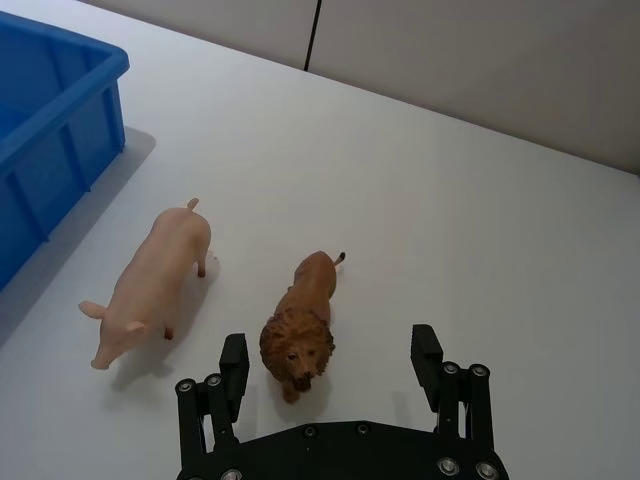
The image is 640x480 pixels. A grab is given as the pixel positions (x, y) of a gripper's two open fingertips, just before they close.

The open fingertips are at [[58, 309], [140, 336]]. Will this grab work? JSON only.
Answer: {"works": false, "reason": "finger_hits_object"}

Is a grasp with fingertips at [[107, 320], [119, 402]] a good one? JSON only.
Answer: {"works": false, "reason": "finger_hits_object"}

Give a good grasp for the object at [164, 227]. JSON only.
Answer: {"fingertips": [[120, 270], [202, 304]]}

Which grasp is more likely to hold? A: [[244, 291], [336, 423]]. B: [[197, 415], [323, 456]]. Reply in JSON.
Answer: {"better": "A", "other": "misses"}

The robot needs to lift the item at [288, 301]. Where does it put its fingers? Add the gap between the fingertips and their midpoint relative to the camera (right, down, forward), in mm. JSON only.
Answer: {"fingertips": [[262, 297], [341, 330]], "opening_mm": 47, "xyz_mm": [-8, 40, 215]}

